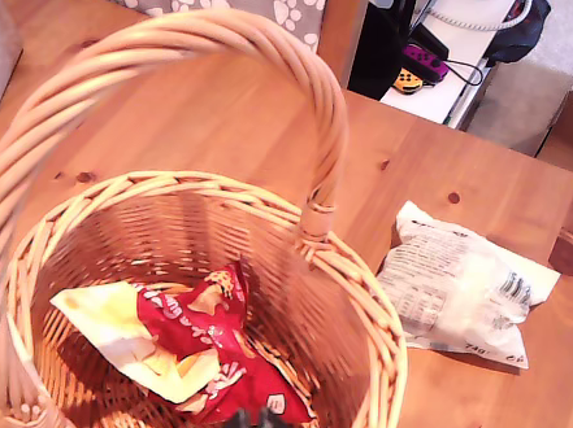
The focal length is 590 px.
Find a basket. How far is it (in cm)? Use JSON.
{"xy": [381, 359], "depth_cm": 27.0}
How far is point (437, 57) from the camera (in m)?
1.027
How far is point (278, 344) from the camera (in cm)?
39.0
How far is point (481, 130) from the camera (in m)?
1.464
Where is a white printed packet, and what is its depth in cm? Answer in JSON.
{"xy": [458, 293], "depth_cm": 37.1}
